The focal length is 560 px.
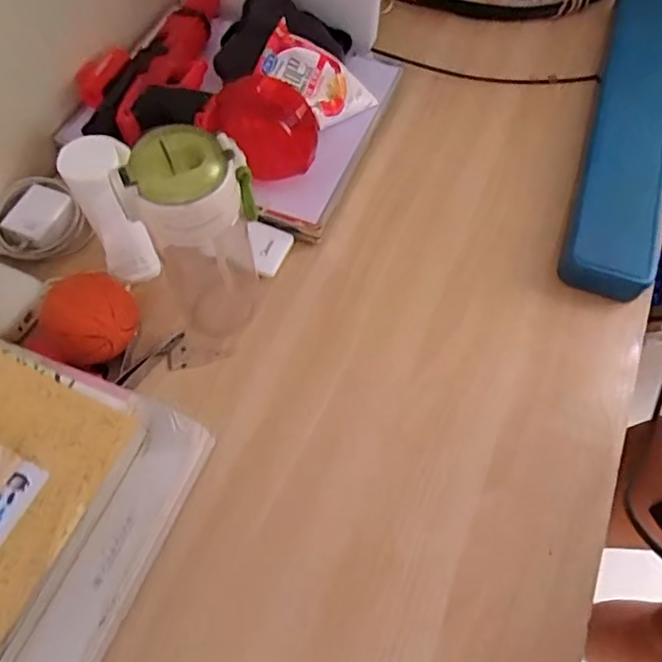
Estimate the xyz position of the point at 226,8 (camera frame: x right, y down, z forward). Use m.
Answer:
(-0.128, -0.396, 0.680)

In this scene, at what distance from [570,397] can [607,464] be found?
2.38 inches

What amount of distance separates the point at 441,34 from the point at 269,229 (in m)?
0.381

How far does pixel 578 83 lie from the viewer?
655 millimetres

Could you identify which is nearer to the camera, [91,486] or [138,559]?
[91,486]

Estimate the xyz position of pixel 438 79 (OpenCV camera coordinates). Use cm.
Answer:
(12.7, -29.5, 65.4)

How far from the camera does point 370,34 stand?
65.1 cm

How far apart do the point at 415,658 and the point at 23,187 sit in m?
0.538

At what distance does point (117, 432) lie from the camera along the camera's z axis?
0.355m

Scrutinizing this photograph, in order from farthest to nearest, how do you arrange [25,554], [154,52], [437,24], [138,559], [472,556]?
[437,24] → [154,52] → [472,556] → [138,559] → [25,554]

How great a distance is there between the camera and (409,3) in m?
0.703

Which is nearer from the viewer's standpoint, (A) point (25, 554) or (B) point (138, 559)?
(A) point (25, 554)

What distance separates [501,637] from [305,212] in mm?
428

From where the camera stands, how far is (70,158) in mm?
426

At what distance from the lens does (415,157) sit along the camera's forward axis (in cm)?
61.1

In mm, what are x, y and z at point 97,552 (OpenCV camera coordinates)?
(-158, 150, 374)

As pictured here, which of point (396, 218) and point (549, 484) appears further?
point (396, 218)

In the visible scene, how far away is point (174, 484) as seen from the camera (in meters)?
0.406

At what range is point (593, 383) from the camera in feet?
1.591

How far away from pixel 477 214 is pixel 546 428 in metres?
0.235

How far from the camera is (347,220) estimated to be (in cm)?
56.1

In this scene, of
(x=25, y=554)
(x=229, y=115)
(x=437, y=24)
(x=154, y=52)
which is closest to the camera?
(x=25, y=554)

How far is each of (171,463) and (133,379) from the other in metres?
0.102
